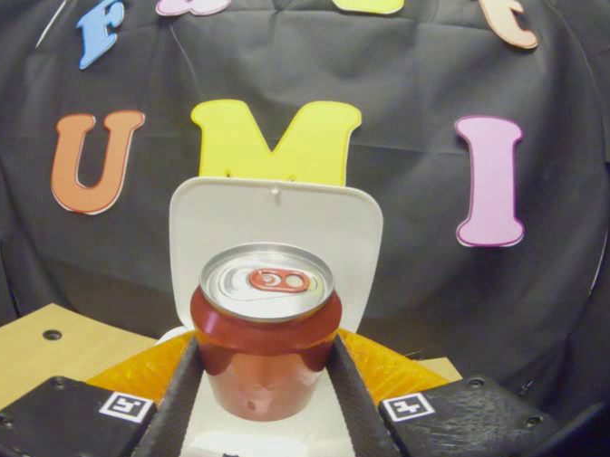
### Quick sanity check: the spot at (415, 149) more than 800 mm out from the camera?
no

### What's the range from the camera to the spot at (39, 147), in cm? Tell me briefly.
In this image, the depth of the spot at (39, 147) is roughly 54 cm.

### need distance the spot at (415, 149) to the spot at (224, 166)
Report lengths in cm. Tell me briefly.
The spot at (415, 149) and the spot at (224, 166) sit about 39 cm from each other.

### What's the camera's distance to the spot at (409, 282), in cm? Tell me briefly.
Looking through the camera, the spot at (409, 282) is about 56 cm away.

